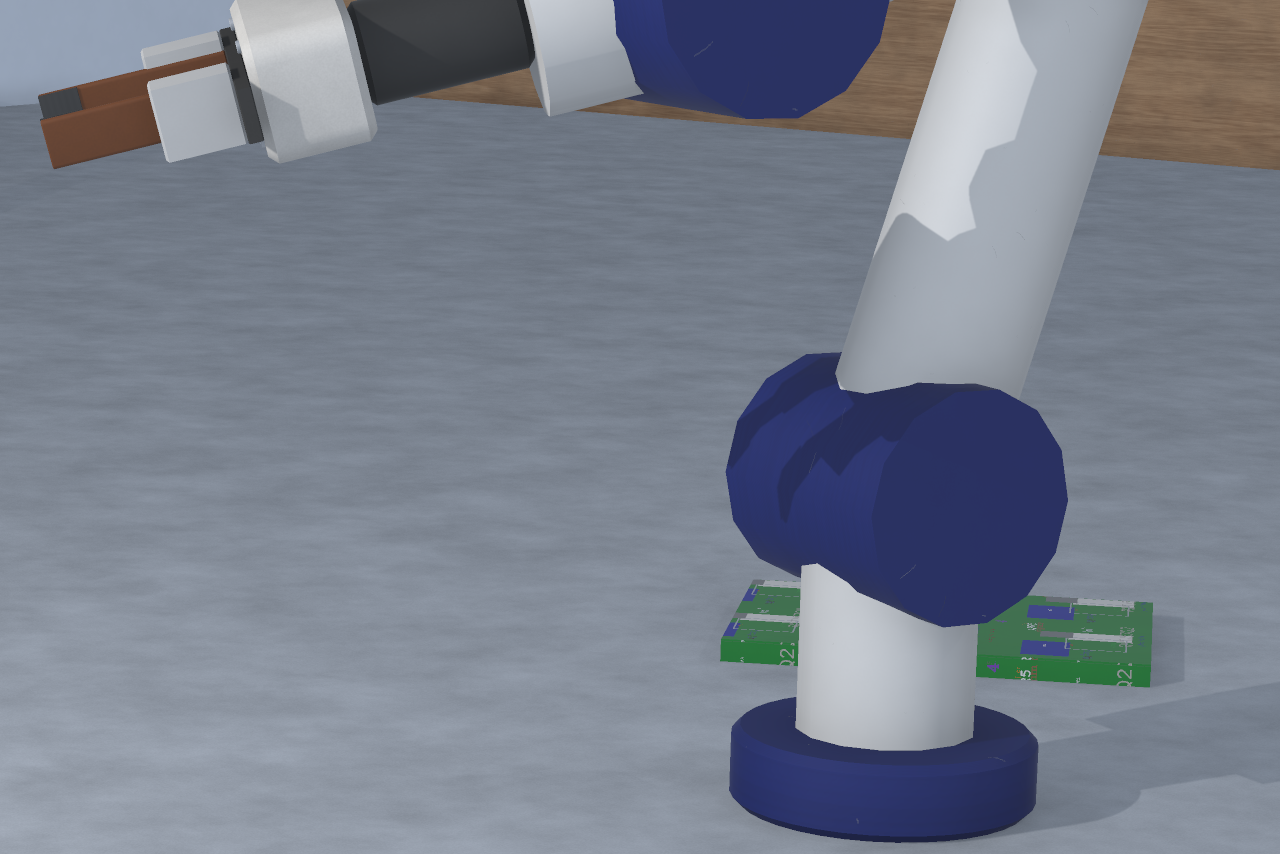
Of the point at column 918, row 842 and the point at column 257, row 43, the one farther from the camera is the point at column 918, row 842.
The camera's distance to the point at column 386, row 115 is greater than its distance to the point at column 484, row 442 by 2.47 m.
In camera coordinates, the point at column 859, row 788 has a depth of 1.62 m.
Seen from the camera, the point at column 111, row 835 lies at a depth of 1.61 m.
The picture puts the point at column 803, row 621 at a depth of 1.67 m.
A string stretched from the point at column 386, row 115 to the point at column 484, row 442 would measure 2.52 m.
